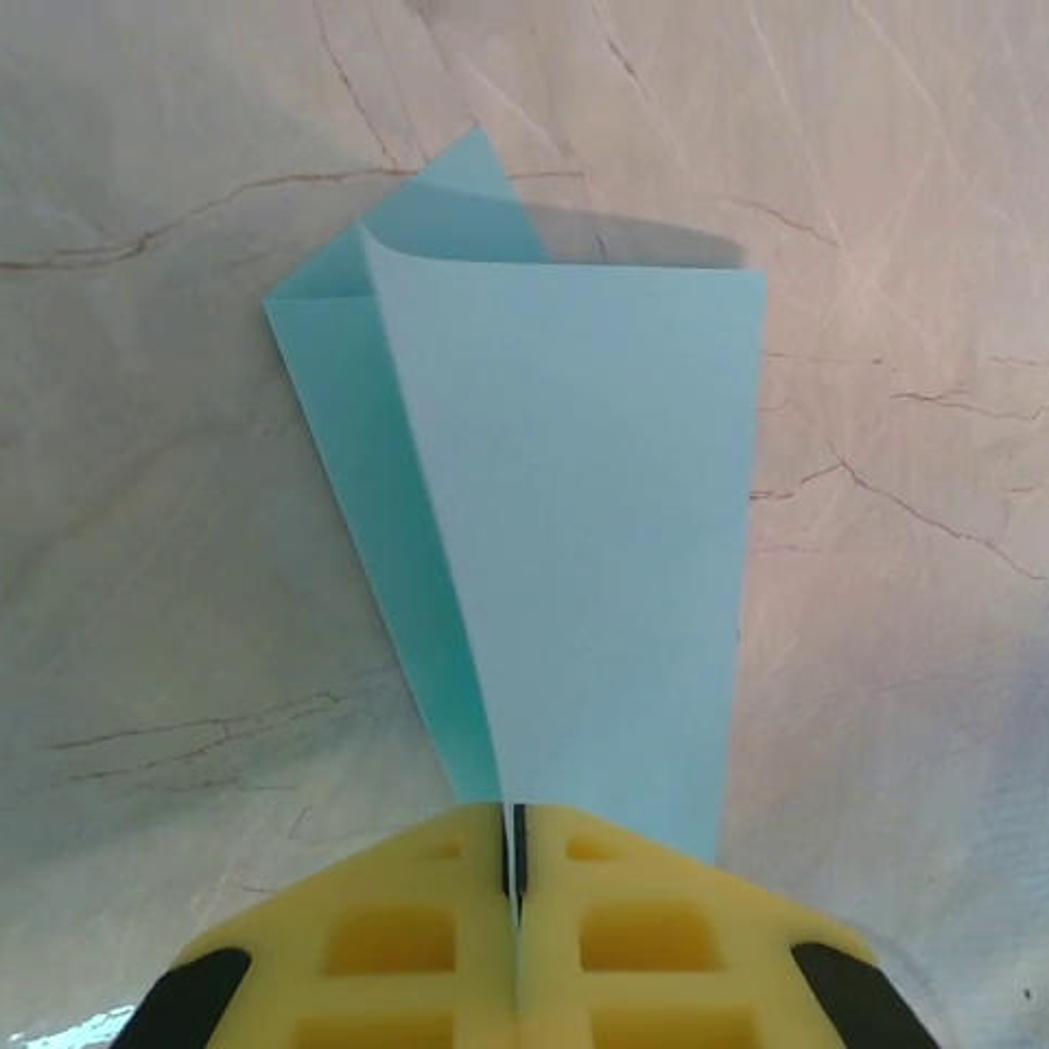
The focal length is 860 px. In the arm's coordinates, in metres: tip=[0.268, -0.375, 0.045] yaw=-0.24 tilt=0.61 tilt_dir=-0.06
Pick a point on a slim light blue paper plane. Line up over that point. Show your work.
Slim light blue paper plane: at (534, 425)
Where the gripper would land: (404, 740)
Gap right in the image ≈ 0.018 m
Gap up in the image ≈ 0.039 m
Image right, in the arm's axes = (cos(yaw), sin(yaw)) = (cos(-0.24), sin(-0.24)) = (0.971, -0.238)
Image up, in the arm's axes = (-sin(yaw), cos(yaw)) = (0.238, 0.971)
Move = gap right * image right + gap up * image up = 0.018 * (0.971, -0.238) + 0.039 * (0.238, 0.971) = (0.027, 0.034) m
New position = tip + move = (0.268, -0.375) + (0.027, 0.034) = (0.295, -0.341) m
Length of the move = sqrt(0.027^2 + 0.034^2) = 0.043 m
Lined up to begin with (within 0.02 m)? 0.043 >= 0.02, so no
